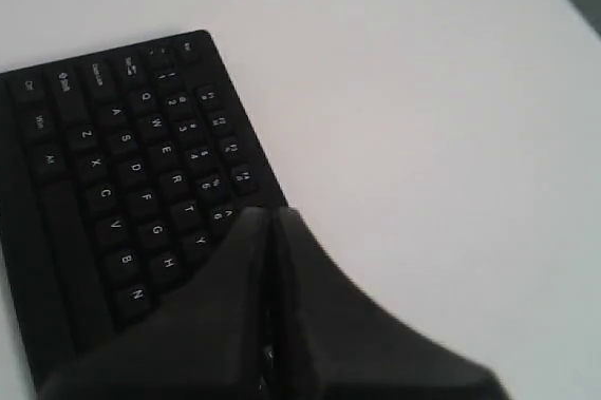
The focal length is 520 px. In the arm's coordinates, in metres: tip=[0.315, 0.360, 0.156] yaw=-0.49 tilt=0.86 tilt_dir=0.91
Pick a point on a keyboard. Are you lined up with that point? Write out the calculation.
Keyboard: pixel (126, 156)
Going straight down, the gripper lands at: (192, 348)
Gap right in the image ≈ -0.046 m
Gap up in the image ≈ 0.097 m
Image right, in the arm's axes = (cos(yaw), sin(yaw)) = (cos(-0.49), sin(-0.49)) = (0.882, -0.471)
Image up, in the arm's axes = (-sin(yaw), cos(yaw)) = (0.471, 0.882)
Move = gap right × image right + gap up × image up = -0.046 × (0.882, -0.471) + 0.097 × (0.471, 0.882) = (0.005, 0.107) m
New position = tip + move = (0.315, 0.360) + (0.005, 0.107) = (0.320, 0.467) m
Length of the move = √(0.005² + 0.107²) = 0.107 m
Lined up (within 0.02 m)? 0.107 ≥ 0.02, so no
